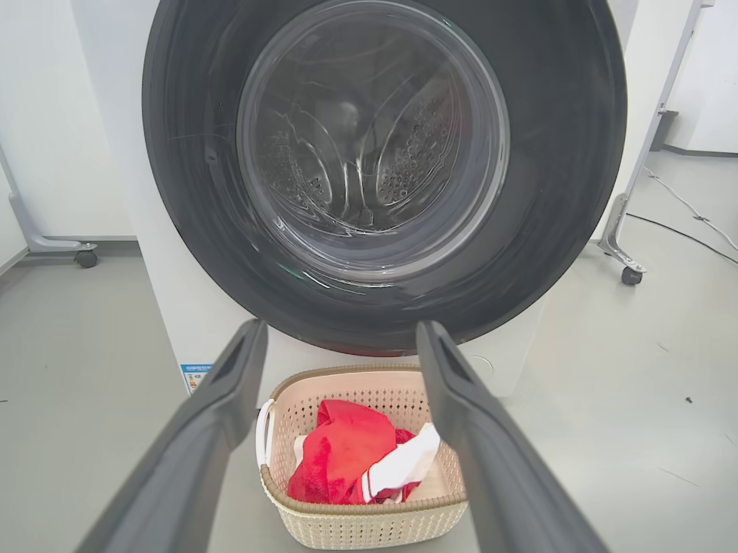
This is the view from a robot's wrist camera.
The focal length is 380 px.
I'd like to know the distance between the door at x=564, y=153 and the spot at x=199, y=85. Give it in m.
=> ~0.36 m.
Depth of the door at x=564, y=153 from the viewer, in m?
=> ~0.36 m.
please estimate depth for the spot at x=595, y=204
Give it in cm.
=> ~36 cm.
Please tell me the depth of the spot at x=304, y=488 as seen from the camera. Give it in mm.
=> ~448 mm.
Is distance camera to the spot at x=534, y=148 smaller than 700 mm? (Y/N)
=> Y.
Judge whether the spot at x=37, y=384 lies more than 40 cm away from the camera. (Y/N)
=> Y.
